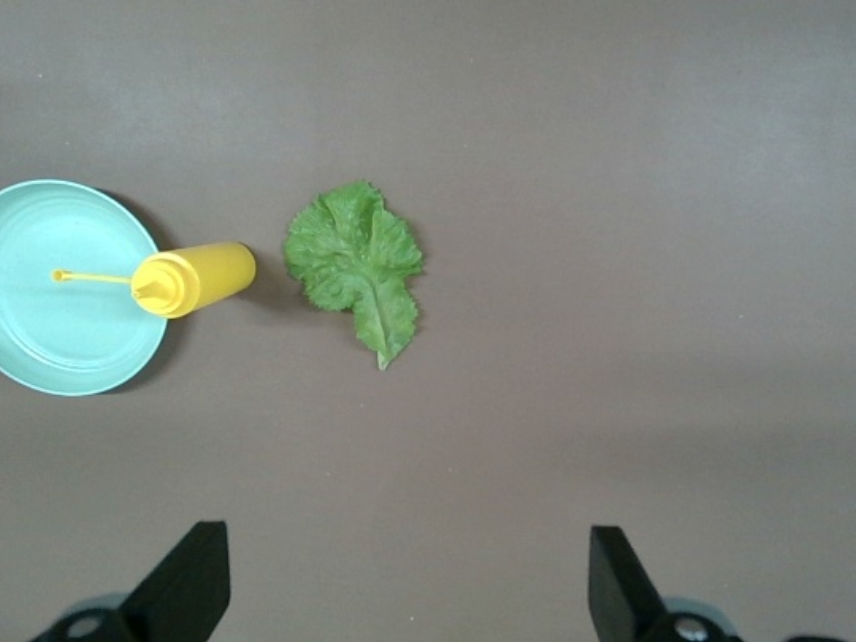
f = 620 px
Along the hand's own axes, what displacement gets it to the green lettuce leaf at (x=351, y=251), in centimetres? No need to be exact. Answer in a sentence.
The end effector reaches the green lettuce leaf at (x=351, y=251) with its fingertips after moving 8 cm left, 7 cm up and 40 cm forward.
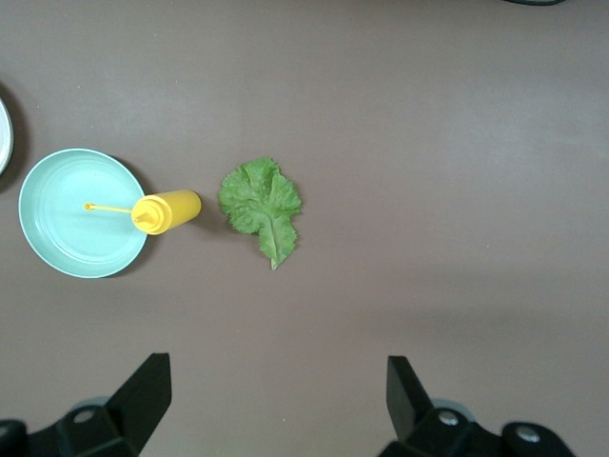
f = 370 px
Along the hand's own axes, what displacement gets it to the green lettuce leaf at (x=259, y=199), in centimetres? No need to be exact. Answer in a sentence.
The end effector reaches the green lettuce leaf at (x=259, y=199) with its fingertips after moving 6 cm left, 6 cm up and 41 cm forward.
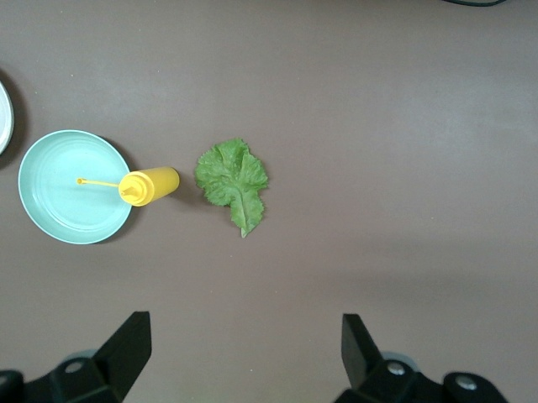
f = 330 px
Along the hand's own axes, what displacement gets it to the green lettuce leaf at (x=230, y=175), in centimetres? No need to be exact. Answer in a sentence.
The end effector reaches the green lettuce leaf at (x=230, y=175) with its fingertips after moving 6 cm left, 6 cm up and 41 cm forward.
